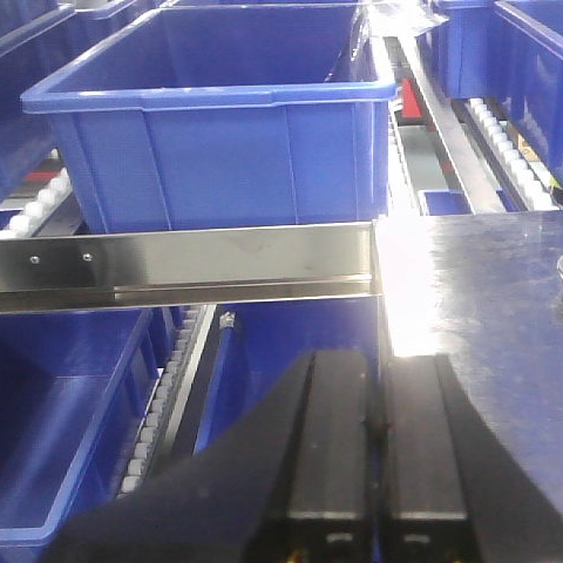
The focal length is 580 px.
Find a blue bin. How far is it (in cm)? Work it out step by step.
Position in the image: (232, 116)
Opposite edges: (53, 124), (387, 108)
Size in pixels = sqrt((387 - 53)**2 + (124 - 108)**2) = 334 px
True size ~ 31.8 cm
Depth = focal length * true size / size in pixels = 580 * 31.8 / 334 = 55.2 cm
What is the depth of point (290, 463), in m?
0.082
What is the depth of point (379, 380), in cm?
11.5
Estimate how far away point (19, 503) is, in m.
0.991
